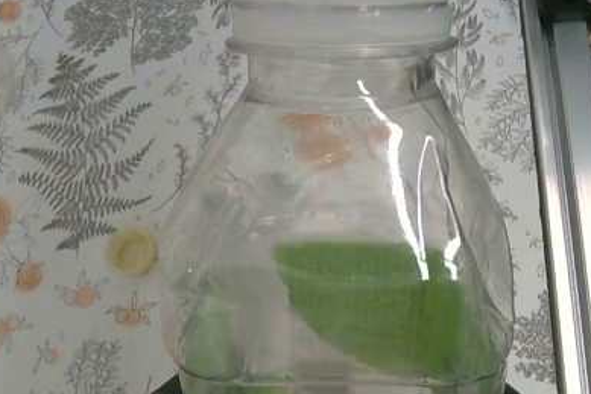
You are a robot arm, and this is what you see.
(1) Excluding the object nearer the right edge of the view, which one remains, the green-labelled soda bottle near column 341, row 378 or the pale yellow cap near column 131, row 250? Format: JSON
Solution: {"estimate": "the pale yellow cap"}
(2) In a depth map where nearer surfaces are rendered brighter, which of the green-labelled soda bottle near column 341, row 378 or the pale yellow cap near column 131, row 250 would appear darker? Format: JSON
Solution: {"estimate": "the pale yellow cap"}
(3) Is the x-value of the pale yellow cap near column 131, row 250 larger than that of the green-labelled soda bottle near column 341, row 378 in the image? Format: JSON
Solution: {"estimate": "no"}
